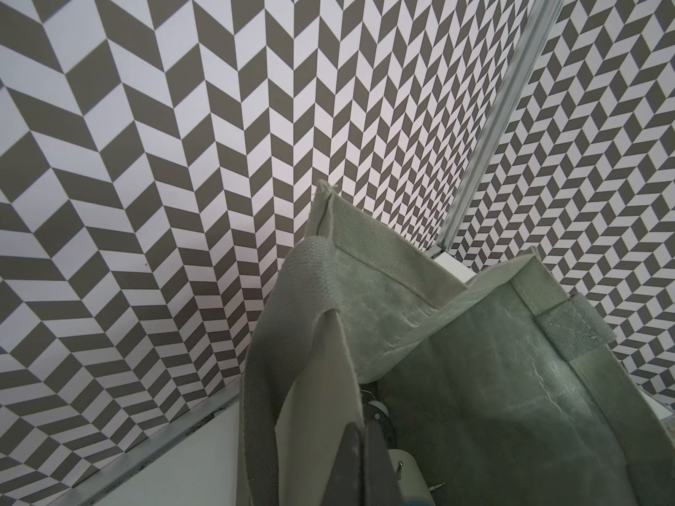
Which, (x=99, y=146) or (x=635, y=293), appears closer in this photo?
(x=99, y=146)

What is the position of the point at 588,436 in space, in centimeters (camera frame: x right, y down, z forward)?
(20.4, 13.9, 21.9)

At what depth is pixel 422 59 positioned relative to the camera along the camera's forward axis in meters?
0.354

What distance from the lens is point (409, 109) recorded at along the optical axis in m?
0.389

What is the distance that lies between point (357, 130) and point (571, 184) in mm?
450

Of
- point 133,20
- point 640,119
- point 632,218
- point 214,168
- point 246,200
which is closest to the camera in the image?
point 133,20

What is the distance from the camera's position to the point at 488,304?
27.5cm

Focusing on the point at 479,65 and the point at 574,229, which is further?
the point at 574,229

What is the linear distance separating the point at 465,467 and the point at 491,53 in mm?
537

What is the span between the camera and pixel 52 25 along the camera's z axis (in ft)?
0.503

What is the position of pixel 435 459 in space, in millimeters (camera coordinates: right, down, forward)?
(110, 218, 307)

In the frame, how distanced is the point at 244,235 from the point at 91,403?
217 mm

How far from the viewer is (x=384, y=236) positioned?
0.221 meters

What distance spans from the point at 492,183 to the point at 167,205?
627 millimetres

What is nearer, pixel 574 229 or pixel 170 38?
pixel 170 38

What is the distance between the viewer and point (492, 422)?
268 mm

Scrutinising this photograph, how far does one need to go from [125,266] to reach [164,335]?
0.310ft

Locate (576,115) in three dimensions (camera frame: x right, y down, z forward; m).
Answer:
(0.410, -0.222, 0.490)

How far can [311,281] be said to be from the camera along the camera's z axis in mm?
113

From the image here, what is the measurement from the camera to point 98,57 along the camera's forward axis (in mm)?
170

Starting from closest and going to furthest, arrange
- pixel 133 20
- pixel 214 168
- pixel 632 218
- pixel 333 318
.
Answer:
pixel 333 318, pixel 133 20, pixel 214 168, pixel 632 218

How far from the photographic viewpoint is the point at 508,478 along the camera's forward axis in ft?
0.820

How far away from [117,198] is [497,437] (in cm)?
38.0
